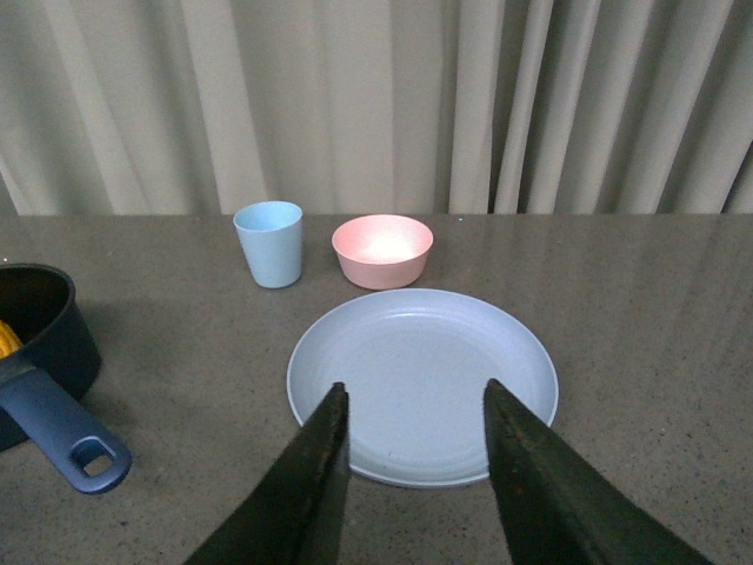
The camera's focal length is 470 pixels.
To push the corn off the nearer of the photo's left and right edges, which side of it do I poke, left or right? right
If the cup rolls and bumps the corn, does the corn get pushed right or left as the camera sees it? left
